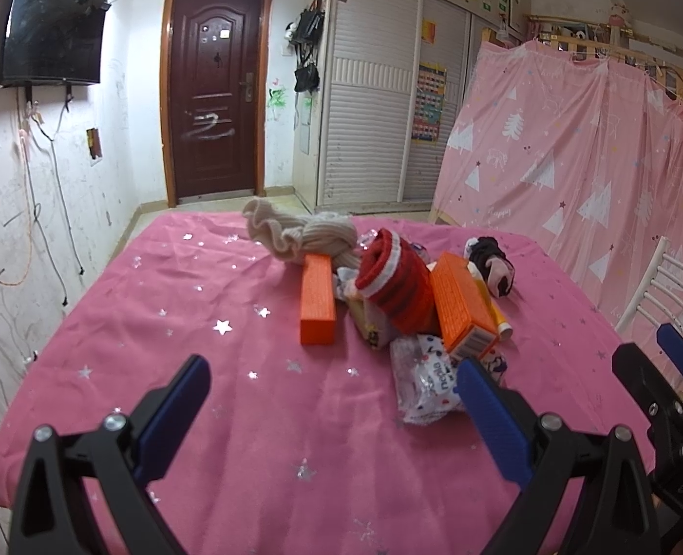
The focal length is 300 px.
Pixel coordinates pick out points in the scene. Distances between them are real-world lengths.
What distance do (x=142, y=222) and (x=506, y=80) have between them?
2.826 m

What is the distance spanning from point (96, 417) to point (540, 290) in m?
0.431

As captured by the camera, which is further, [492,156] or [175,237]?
[492,156]

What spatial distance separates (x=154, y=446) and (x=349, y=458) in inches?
4.15

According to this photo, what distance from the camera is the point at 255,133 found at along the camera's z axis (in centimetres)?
232.8

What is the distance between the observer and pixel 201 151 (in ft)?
7.302

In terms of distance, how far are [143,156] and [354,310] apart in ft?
8.686

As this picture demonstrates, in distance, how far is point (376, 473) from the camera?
0.424ft

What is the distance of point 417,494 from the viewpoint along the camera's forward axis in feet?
0.389

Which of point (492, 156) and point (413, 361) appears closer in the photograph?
point (413, 361)

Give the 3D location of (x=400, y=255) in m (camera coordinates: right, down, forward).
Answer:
(0.037, -0.014, 0.183)

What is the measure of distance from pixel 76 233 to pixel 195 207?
135.2 centimetres

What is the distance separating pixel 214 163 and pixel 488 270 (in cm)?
260.4

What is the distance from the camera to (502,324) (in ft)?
0.721

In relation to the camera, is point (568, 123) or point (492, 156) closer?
point (568, 123)

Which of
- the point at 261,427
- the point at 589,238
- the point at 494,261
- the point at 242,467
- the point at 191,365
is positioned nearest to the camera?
the point at 191,365

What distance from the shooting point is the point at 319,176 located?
84.09 inches

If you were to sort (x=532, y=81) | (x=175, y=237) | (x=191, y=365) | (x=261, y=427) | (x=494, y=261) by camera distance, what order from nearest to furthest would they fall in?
1. (x=191, y=365)
2. (x=261, y=427)
3. (x=494, y=261)
4. (x=175, y=237)
5. (x=532, y=81)

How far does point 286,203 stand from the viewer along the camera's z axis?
8.177 feet

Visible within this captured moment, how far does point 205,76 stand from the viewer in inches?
73.87

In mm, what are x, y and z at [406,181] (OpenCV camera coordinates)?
(567, -842, 2494)

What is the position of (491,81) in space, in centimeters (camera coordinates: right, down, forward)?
(95.0, -122.5, 140.7)

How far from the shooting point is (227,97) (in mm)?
2063
